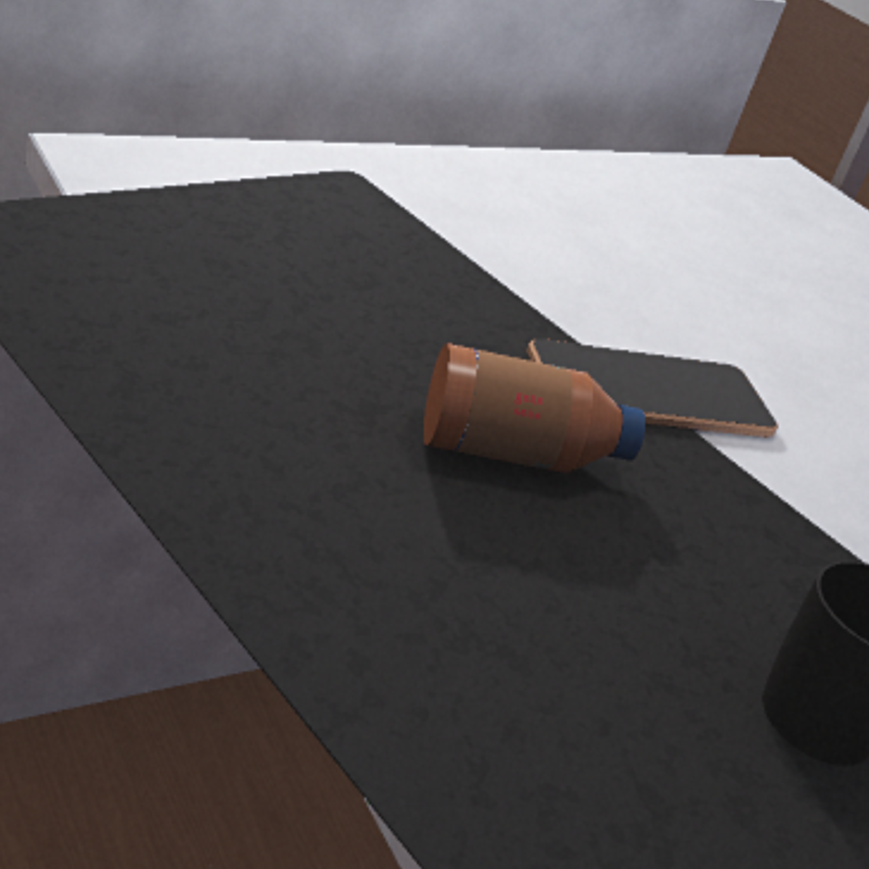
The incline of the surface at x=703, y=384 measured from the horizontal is 0°.
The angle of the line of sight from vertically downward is 56°.
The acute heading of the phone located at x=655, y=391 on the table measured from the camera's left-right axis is 10°.
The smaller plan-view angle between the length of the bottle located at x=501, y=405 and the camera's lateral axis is 1°.
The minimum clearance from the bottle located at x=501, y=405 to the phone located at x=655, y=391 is 0.03 m.
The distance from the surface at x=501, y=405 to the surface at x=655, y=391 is 0.17 m.
